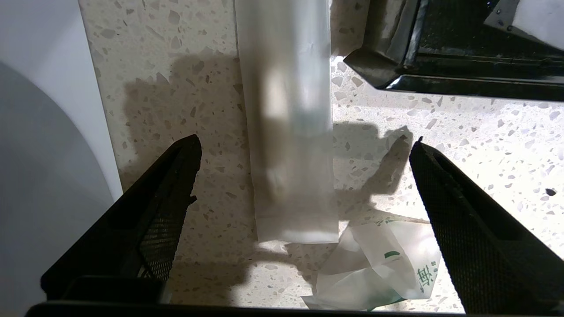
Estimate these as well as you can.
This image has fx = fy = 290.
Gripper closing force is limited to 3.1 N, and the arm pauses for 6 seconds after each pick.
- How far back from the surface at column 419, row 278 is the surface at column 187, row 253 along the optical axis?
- About 2.2 cm
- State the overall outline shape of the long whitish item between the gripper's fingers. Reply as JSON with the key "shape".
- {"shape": "rectangle"}
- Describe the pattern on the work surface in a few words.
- Pale with scattered grey speckles
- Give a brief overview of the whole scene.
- Two black gripper fingers reach over a countertop, with a long, whitish, translucent item lying between them. A crumpled wrapper with green print is near the bottom, and part of a glossy black object is at the top right. A white item with a curved shape on it is at the left edge, and shadows fall across the surface.
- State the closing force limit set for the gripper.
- 3.1 N
